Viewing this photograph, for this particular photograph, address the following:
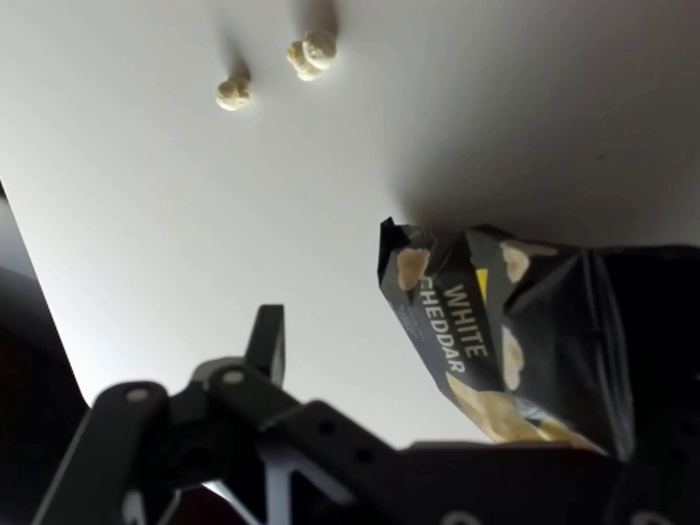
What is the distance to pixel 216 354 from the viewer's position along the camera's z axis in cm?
39.9

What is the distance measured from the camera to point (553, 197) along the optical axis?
216 mm

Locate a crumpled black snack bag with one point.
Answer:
[459, 321]

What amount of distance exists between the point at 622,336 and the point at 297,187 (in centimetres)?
18.5

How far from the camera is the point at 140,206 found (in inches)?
13.79

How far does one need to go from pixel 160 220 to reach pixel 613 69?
272mm

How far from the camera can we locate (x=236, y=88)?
0.252m

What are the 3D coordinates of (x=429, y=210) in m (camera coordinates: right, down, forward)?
(0.036, -0.024, 0.246)

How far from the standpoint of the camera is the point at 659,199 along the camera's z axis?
198 millimetres

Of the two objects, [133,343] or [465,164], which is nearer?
[465,164]

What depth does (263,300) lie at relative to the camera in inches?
13.32

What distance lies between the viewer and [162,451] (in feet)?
0.342

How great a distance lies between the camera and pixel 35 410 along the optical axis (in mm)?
1148

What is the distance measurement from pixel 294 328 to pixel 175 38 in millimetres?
179

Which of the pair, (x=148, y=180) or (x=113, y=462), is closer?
(x=113, y=462)

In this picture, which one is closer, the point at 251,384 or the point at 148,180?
the point at 251,384

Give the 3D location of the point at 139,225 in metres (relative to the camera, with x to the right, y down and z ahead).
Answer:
(-0.145, -0.025, 0.362)

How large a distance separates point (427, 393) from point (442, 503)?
24.3 centimetres
